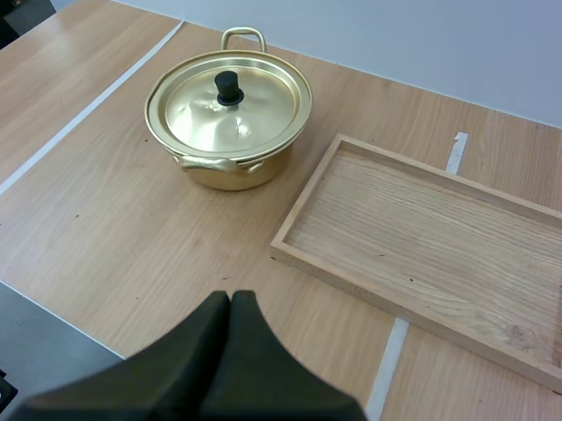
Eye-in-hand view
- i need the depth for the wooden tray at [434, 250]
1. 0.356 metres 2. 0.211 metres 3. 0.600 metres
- 1. 0.356 metres
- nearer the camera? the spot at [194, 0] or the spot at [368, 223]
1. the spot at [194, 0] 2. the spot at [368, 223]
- 2. the spot at [368, 223]
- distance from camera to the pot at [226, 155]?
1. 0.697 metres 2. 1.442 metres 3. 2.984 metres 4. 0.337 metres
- 4. 0.337 metres
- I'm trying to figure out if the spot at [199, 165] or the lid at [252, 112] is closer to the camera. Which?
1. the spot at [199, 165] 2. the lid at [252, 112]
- 1. the spot at [199, 165]
